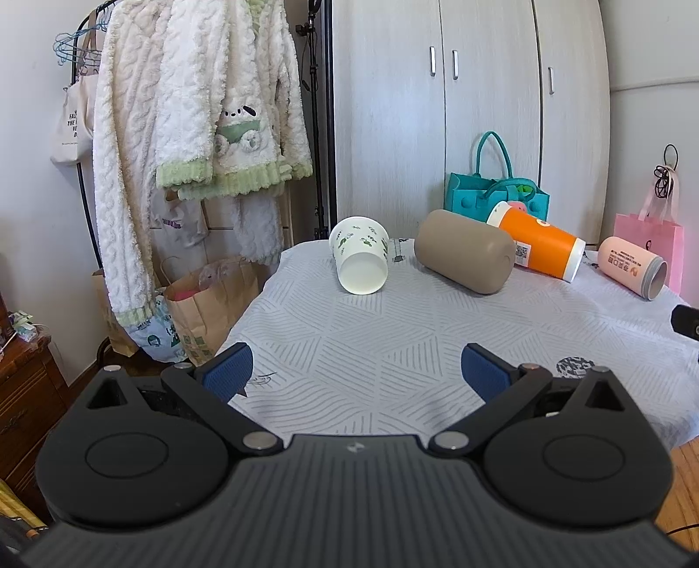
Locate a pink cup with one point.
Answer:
(634, 267)

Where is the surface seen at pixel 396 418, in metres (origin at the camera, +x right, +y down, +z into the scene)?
(0.027, 0.095, 0.191)

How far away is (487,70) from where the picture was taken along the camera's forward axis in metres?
0.831

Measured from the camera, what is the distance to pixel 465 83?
0.855 meters

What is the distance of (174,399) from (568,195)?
127.2 centimetres

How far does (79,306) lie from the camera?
0.955 metres

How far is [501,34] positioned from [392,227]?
772 mm

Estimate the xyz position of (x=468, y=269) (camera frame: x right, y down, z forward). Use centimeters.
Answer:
(12.2, 0.1, 33.2)

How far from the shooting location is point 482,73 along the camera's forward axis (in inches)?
32.95

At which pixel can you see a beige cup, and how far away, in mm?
(465, 258), 333 mm

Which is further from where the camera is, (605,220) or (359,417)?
(605,220)

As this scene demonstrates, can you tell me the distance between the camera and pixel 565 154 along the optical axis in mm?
926

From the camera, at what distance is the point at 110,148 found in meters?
0.570

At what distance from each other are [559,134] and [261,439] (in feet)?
4.022

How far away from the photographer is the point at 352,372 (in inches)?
9.28

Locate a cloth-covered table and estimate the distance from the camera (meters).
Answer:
[393,350], 0.261 meters

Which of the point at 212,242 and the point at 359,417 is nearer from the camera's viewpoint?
the point at 359,417

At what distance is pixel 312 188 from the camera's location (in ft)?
4.296

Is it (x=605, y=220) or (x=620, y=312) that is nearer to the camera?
(x=620, y=312)

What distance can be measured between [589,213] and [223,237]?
1438mm
